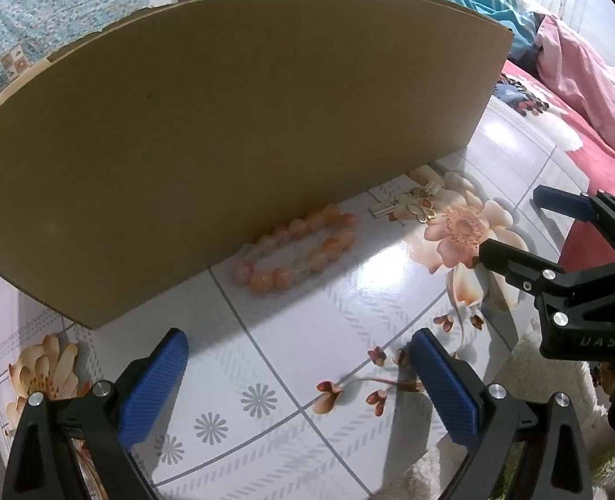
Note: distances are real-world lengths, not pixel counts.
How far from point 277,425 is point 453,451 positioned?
81mm

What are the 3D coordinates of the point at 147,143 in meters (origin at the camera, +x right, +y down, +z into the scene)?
(-0.043, -0.030, 0.061)

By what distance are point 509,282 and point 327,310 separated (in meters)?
0.098

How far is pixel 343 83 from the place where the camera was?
0.081 meters

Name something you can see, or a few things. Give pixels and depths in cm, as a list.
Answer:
- big cardboard box (215, 115): 6.7 cm
- flowered tabletop (339, 306): 12.0 cm

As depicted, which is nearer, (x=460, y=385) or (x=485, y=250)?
(x=460, y=385)

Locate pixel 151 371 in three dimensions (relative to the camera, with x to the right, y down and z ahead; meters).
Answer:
(-0.051, 0.040, 0.073)

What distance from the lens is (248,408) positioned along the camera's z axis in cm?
9.6

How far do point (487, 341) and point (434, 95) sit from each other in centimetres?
12.6

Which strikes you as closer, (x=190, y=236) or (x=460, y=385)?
(x=460, y=385)

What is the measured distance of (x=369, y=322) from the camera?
0.116 m

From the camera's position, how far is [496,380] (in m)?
0.100

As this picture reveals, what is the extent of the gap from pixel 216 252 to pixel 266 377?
6.0 centimetres

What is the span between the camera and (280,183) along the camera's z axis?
0.108m

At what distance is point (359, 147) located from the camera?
0.117 m

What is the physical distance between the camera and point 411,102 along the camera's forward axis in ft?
0.353

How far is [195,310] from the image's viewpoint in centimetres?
11.7
